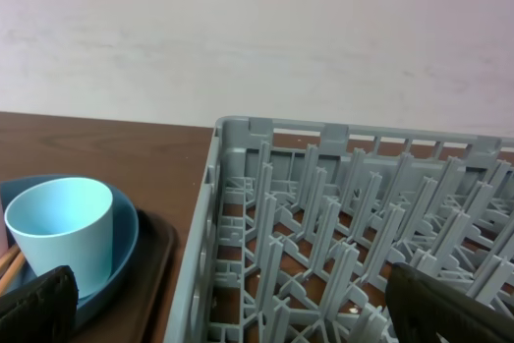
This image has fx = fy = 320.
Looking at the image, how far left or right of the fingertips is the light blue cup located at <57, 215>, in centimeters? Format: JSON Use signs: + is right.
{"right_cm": -14.7}
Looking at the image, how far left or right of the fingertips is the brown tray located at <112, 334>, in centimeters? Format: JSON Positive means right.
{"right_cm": -8.7}
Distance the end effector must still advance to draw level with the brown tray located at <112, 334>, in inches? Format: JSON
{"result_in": 3.9}
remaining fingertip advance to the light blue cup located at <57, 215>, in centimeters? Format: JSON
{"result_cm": 16.6}
